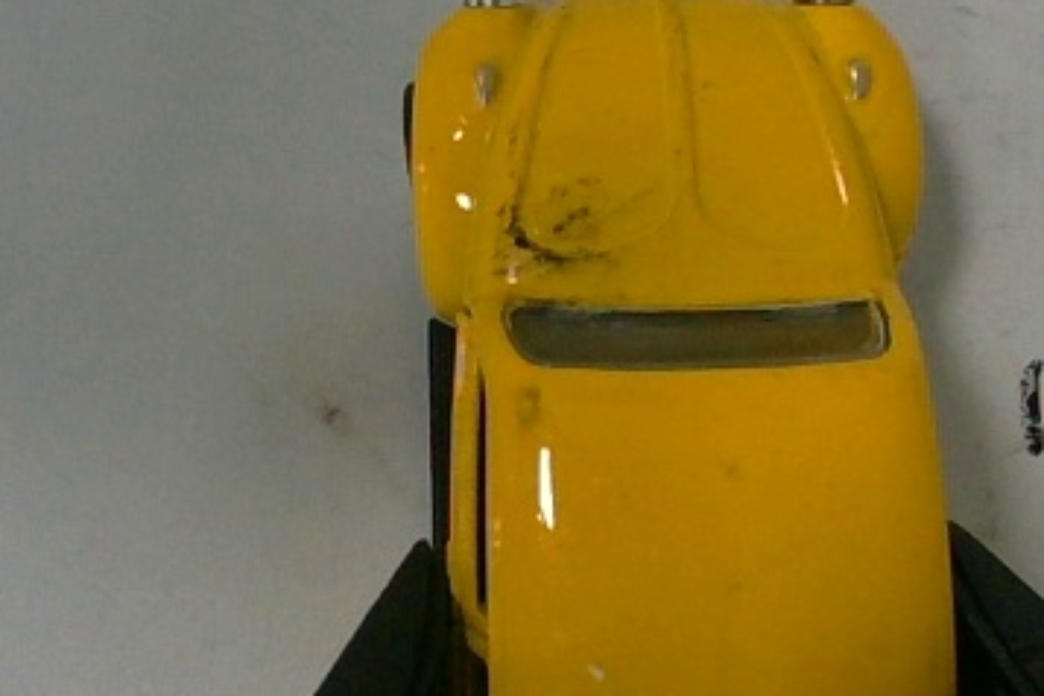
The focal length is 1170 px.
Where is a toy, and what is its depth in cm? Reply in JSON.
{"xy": [668, 176], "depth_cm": 9.1}
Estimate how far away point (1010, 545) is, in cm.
11.9
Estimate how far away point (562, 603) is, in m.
0.080
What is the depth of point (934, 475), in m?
0.086
